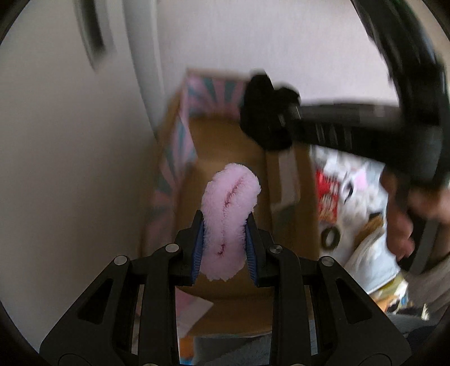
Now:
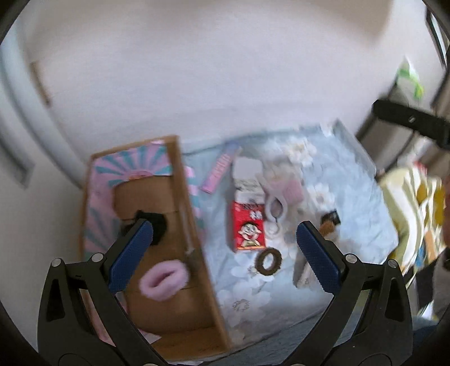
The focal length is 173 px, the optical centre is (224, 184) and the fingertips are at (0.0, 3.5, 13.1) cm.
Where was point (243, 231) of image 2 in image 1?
[323, 201]
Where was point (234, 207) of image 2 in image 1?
[319, 177]
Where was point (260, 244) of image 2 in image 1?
[332, 218]
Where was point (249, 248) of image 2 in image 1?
[324, 219]
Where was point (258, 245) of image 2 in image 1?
[331, 218]
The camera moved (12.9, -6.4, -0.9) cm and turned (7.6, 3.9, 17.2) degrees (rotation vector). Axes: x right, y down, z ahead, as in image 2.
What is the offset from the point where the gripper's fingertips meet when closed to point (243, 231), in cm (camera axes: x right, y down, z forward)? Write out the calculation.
Match in image 1: (323, 201)
Lens distortion: too large to triangulate
Depth by eye ≈ 28.4 cm
Right of the camera ≈ 3.2 cm
Down from the camera ≈ 8.0 cm
Offset = (right, down, depth) - fingertips = (3.2, 8.0, 28.4) - (0.0, 3.5, 13.1) = (3.2, 4.5, 15.3) cm
Between the fingers? no
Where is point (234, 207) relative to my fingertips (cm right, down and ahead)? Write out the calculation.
Match in image 1: (319, 177)
Lens distortion: too large to triangulate
Depth by eye ≈ 30.7 cm
Right of the camera = (x - centre x) · depth / focal length = (234 - 224) · 30.7 / 173 = 1.8 cm
Down from the camera = (y - centre y) · depth / focal length = (207 - 184) · 30.7 / 173 = 4.1 cm
Offset = (right, down, depth) - fingertips = (1.8, 4.1, 30.7) - (0.0, 3.5, 13.1) = (1.8, 0.6, 17.6) cm
Between the fingers? no
